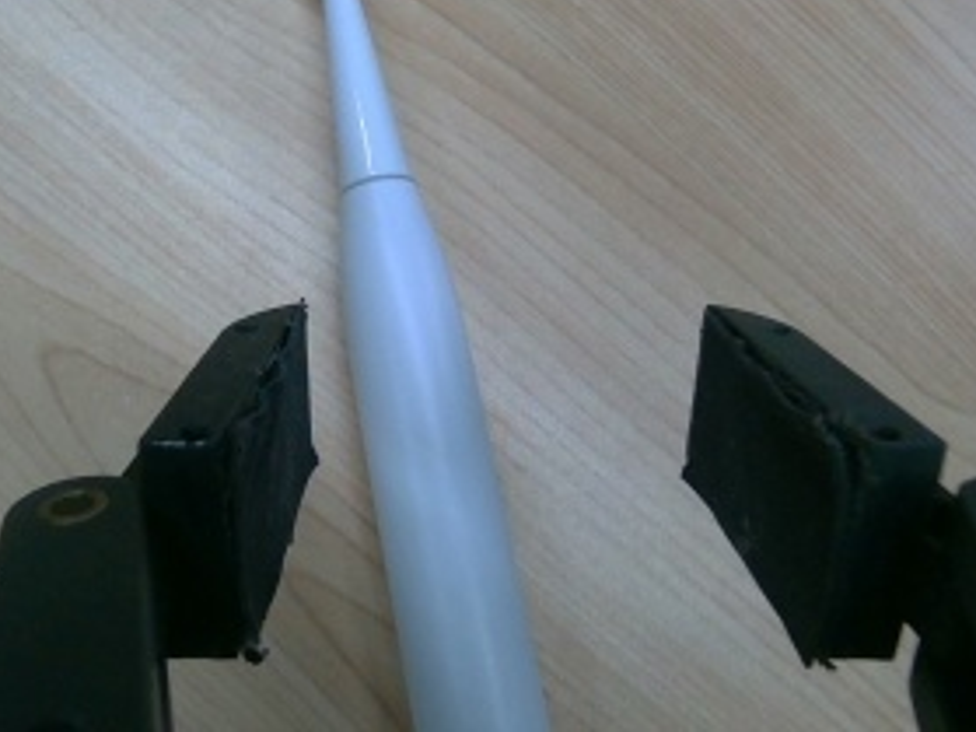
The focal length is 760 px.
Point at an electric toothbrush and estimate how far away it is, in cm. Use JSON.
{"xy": [418, 418], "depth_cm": 14.8}
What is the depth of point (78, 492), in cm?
6.9
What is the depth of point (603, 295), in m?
0.18
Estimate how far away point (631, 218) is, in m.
0.18
